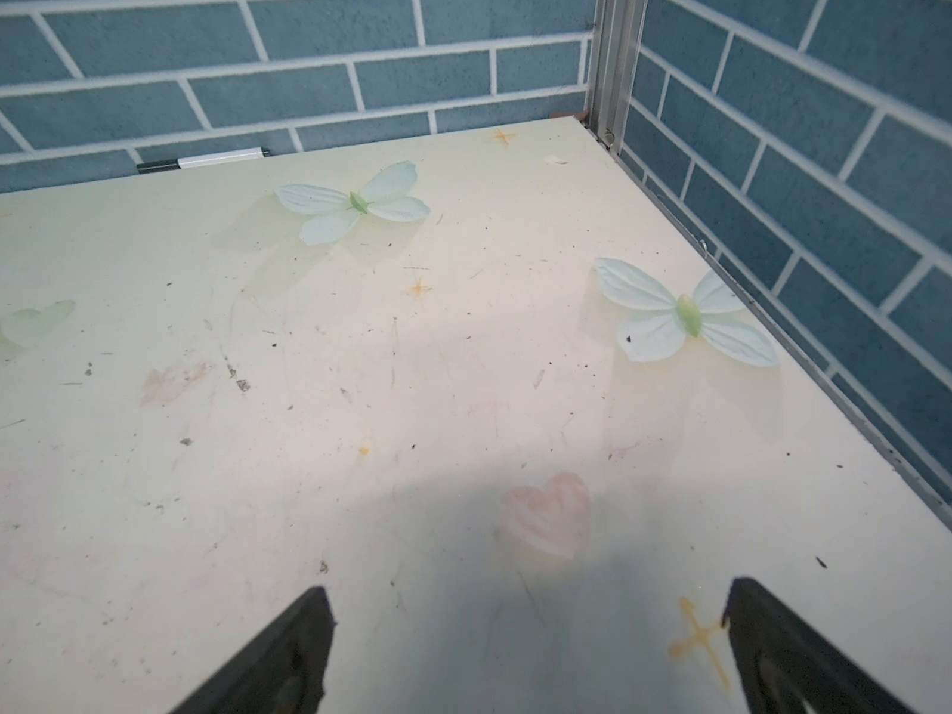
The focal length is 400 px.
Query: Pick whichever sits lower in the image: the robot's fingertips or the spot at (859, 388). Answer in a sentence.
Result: The robot's fingertips are lower in the image.
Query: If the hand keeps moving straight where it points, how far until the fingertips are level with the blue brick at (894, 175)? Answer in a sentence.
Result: Moving straight along its axis, the tool tip reaches the level of the blue brick at (894, 175) after 16.1 cm.
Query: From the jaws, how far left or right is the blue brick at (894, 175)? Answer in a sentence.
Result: Compared with the fingertips, the blue brick at (894, 175) sits off to the side by 19.0 cm to the right.
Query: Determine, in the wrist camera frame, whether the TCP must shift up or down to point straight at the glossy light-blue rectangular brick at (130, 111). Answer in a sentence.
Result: In my own camera frame, to point at the glossy light-blue rectangular brick at (130, 111) I have to go up.
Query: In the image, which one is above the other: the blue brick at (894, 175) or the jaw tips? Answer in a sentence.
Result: In the image, the blue brick at (894, 175) is above the jaw tips.
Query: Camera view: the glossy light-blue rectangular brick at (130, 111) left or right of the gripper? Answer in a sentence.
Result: Compared with the jaws, the glossy light-blue rectangular brick at (130, 111) is off to the left.
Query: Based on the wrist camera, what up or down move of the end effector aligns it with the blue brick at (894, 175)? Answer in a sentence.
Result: Measured in the wrist cam image, the blue brick at (894, 175)'s vertical distance from the end effector's aim line is 7.7 cm up.
